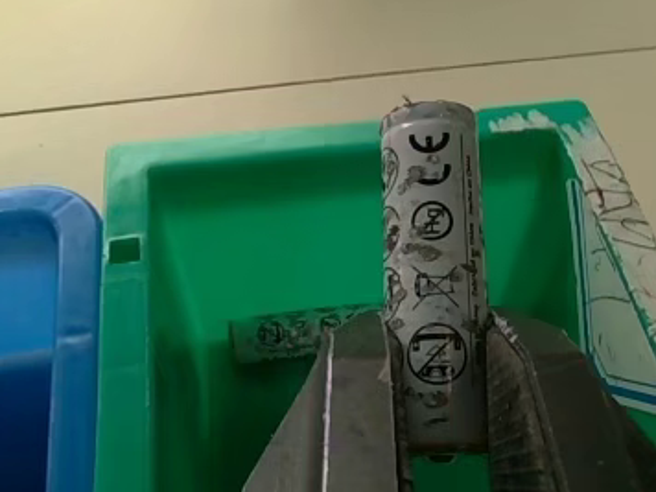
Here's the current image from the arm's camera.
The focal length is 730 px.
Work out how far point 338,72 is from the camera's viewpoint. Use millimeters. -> 310 millimeters
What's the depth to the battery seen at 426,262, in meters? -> 0.094 meters
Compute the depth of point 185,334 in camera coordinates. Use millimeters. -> 181 millimeters
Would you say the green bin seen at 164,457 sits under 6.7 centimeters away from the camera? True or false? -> False
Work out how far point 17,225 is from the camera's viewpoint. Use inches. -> 6.8 inches
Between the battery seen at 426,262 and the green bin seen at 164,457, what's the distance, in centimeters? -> 7.2 centimeters
